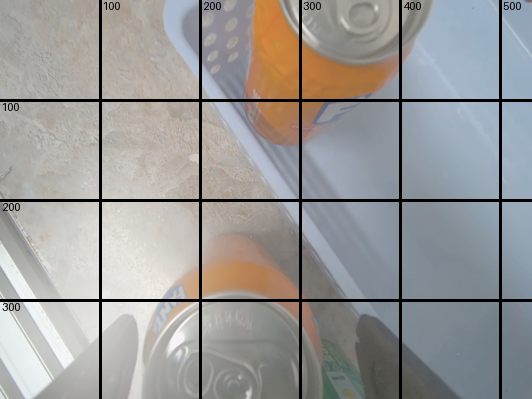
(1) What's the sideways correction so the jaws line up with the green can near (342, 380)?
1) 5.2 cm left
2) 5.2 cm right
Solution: 2) 5.2 cm right
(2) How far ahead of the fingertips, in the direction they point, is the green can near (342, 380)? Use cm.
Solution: 2.1 cm
